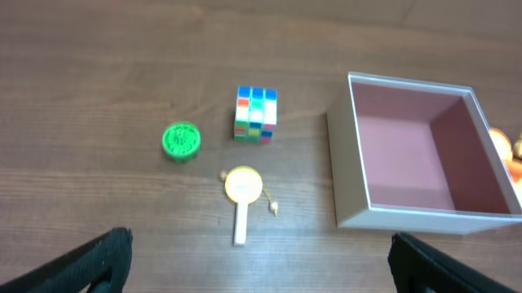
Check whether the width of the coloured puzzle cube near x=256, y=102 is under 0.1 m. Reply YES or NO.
YES
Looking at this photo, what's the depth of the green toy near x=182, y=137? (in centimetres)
36.6 cm
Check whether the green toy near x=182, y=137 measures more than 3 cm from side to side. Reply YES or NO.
YES
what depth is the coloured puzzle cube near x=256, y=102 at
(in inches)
14.5 in
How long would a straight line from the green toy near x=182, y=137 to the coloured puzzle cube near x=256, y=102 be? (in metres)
0.113 m
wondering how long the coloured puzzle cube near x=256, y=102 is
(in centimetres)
8.0 cm
